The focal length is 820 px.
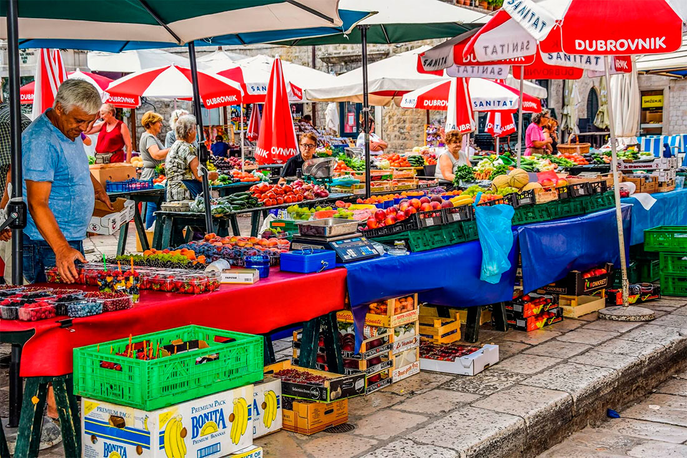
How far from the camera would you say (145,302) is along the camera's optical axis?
4.01 m

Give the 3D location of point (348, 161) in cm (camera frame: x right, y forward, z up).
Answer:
(8, 1259, 103)

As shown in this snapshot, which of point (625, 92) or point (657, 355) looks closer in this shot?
point (657, 355)

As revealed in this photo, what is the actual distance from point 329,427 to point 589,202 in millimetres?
4513

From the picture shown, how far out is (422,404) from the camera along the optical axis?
5047mm

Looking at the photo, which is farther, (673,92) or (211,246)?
(673,92)

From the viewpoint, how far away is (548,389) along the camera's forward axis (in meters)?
5.30

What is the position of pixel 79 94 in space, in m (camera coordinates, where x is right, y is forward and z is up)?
(-1.41, 4.40, 0.72)

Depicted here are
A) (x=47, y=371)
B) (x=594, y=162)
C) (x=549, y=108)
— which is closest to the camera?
(x=47, y=371)

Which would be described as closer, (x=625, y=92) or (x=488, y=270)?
(x=488, y=270)

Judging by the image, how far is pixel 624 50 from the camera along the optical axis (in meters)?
6.34

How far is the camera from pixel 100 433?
3.49 m

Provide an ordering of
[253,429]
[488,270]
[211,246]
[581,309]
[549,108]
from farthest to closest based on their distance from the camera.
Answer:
[549,108], [581,309], [488,270], [211,246], [253,429]

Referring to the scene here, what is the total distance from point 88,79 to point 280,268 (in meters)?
10.2

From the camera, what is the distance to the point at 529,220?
23.2 ft

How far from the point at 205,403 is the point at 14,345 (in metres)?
1.42

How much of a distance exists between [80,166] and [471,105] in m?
8.98

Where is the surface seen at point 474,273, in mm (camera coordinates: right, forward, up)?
(979, 6172, -336)

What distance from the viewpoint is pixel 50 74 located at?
28.2 ft

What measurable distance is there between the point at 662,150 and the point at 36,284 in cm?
924

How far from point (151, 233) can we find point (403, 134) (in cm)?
1654

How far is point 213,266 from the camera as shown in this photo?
14.8 ft

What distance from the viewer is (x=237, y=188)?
1152 cm
